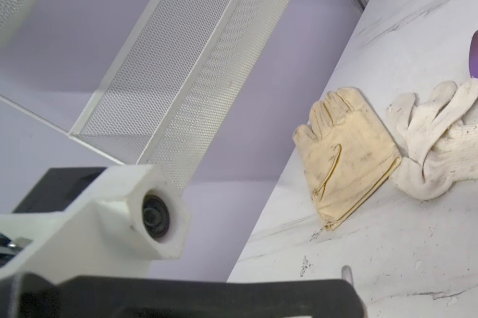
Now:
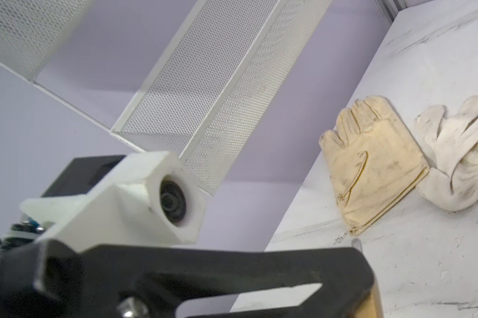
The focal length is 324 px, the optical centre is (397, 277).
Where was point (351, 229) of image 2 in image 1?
[327, 223]
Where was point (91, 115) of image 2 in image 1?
[48, 119]
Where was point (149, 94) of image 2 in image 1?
[108, 93]
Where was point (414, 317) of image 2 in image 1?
[390, 309]
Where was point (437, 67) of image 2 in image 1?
[407, 54]
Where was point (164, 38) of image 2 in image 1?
[120, 34]
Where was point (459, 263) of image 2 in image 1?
[432, 252]
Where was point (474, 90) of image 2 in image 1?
[444, 75]
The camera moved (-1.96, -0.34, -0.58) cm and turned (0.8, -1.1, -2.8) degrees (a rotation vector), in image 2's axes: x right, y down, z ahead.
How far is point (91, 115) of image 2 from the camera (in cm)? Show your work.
Match in image 1: (48, 119)
Lens distortion: small, but non-square pixels can throw off triangulation
Estimated depth ≈ 39.3 cm
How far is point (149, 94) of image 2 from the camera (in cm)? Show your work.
Match in image 1: (108, 93)
Lens distortion: small, but non-square pixels can throw off triangulation
Estimated depth ≈ 41.3 cm
